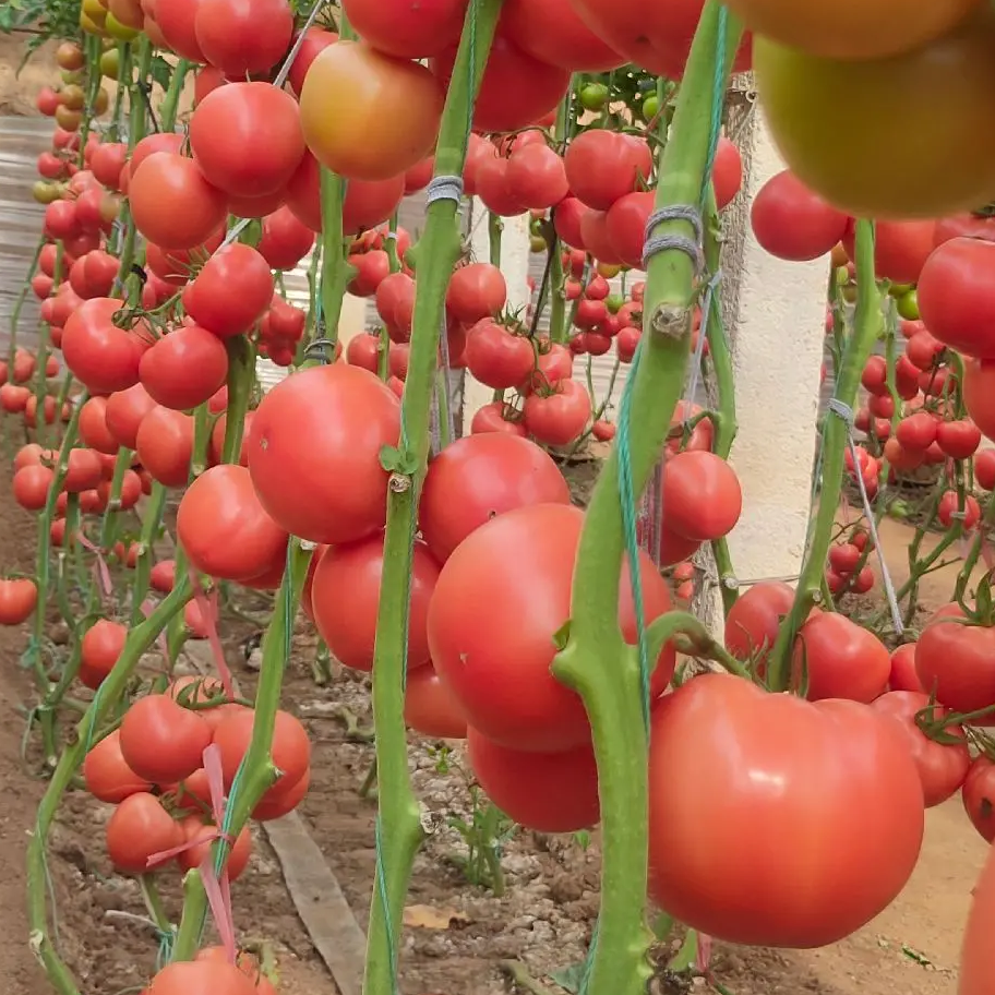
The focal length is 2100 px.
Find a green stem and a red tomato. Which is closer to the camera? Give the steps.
Green stem: pixel (831, 457), depth ~ 102.5 cm
Red tomato: pixel (777, 813), depth ~ 57.5 cm
Depths: 57.5 < 102.5
Answer: red tomato
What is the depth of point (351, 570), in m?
0.757
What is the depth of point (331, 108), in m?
0.789
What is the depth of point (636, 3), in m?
0.630
